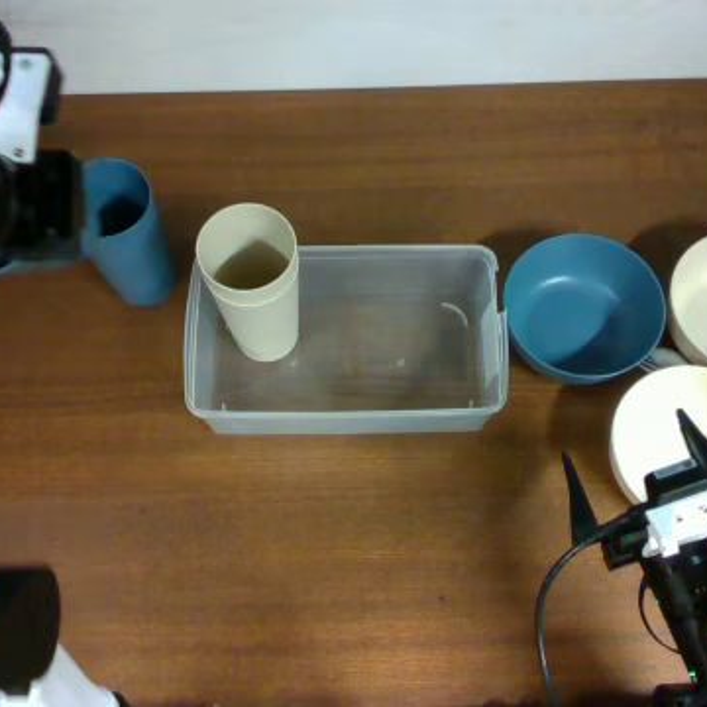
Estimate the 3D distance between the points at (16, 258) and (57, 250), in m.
0.026
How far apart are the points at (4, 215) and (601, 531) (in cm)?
49.1
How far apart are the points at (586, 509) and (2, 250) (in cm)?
47.5
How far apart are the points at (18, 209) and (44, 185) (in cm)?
3.0
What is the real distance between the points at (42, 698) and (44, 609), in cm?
9.1
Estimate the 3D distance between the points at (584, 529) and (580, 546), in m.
0.028
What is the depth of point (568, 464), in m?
0.756
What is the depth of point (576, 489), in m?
0.736
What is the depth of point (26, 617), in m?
0.470
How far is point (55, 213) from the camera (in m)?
0.544
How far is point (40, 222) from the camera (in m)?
0.544
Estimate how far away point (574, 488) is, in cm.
73.8
